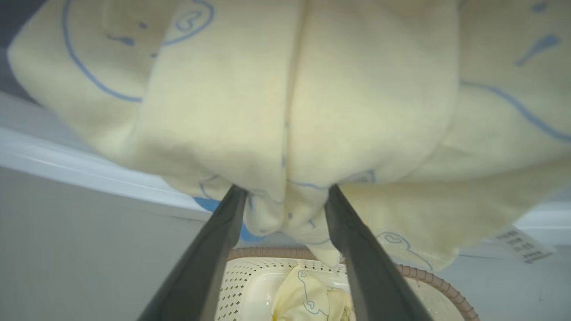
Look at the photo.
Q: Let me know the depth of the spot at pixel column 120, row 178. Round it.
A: approx. 16 cm
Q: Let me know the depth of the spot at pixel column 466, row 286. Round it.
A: approx. 32 cm
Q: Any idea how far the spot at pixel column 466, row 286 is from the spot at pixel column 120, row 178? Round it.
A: approx. 47 cm
